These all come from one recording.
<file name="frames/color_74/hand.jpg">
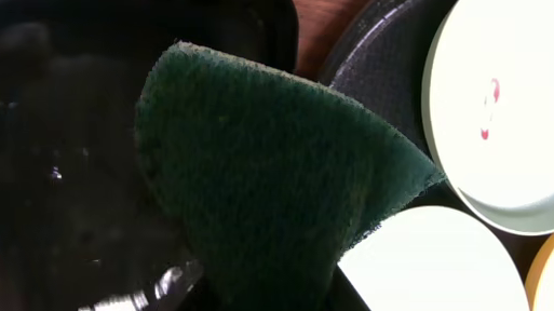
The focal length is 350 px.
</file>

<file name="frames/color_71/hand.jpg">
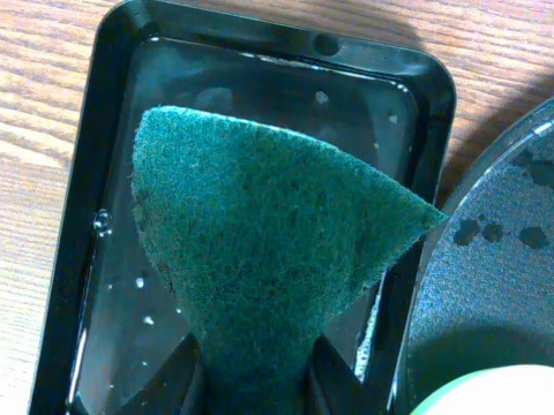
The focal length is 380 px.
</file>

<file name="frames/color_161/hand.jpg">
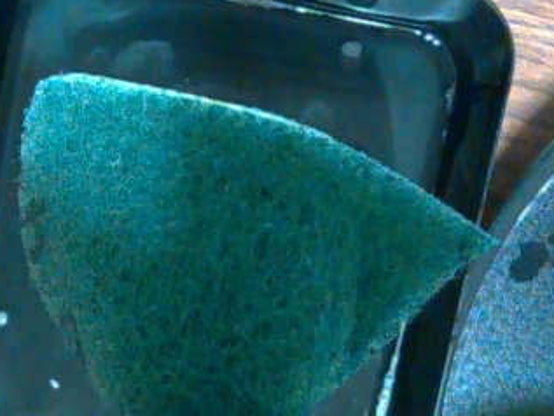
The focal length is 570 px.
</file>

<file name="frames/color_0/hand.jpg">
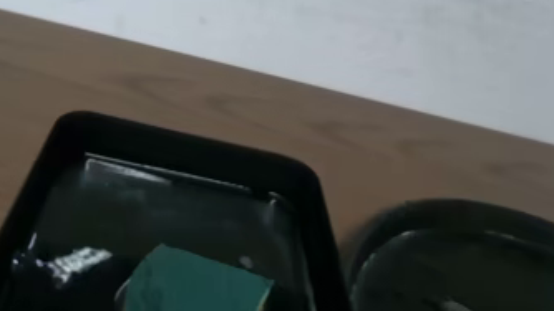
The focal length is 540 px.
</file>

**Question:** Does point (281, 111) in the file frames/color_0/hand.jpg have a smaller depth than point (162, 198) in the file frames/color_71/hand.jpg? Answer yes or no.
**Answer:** No.

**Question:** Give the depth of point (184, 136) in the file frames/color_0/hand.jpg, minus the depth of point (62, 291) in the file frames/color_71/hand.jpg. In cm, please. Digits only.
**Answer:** 16.5

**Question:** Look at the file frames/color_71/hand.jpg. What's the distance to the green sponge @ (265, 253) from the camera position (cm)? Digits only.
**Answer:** 6.9

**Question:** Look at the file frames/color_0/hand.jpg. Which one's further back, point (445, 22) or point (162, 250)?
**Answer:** point (445, 22)

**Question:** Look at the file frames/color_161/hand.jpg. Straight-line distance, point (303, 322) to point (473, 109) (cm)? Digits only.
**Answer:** 17.2

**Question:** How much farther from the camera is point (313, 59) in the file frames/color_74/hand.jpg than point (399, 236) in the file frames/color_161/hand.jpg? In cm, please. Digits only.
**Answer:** 13.7

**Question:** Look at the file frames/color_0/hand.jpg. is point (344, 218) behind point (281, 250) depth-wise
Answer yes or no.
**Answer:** Yes.

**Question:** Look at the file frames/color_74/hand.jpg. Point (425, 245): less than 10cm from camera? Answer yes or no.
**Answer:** No.

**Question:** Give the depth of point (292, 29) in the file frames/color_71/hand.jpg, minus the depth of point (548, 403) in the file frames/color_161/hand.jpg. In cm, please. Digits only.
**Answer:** -5.1

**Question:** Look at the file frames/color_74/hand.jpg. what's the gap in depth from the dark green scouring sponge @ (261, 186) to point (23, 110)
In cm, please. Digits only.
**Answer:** 9.1

